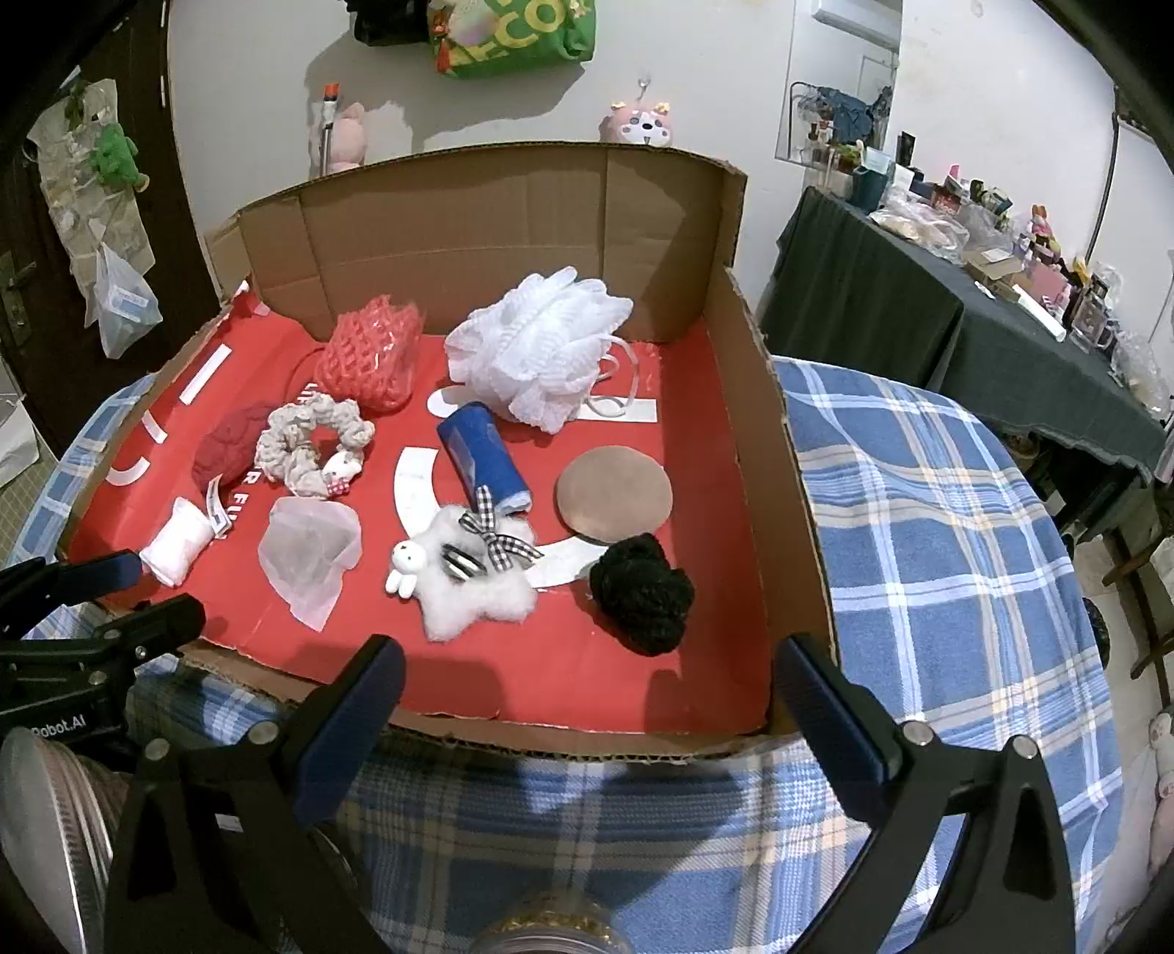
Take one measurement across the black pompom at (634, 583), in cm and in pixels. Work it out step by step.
Physical size ≈ 4.5 cm
Edges: (607, 547), (679, 643)
Size in pixels = √((679 − 607)² + (643 − 547)²) = 120 px
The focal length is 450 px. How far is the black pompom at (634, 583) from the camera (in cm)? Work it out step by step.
Distance = focal length × physical size / size in pixels = 450 × 4.5 / 120 = 16.9 cm
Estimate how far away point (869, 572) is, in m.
0.190
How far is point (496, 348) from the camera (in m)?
0.209
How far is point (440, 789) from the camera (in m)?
0.129
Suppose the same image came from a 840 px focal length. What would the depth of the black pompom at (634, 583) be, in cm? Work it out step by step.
Distance = focal length × physical size / size in pixels = 840 × 4.5 / 120 = 31.5 cm
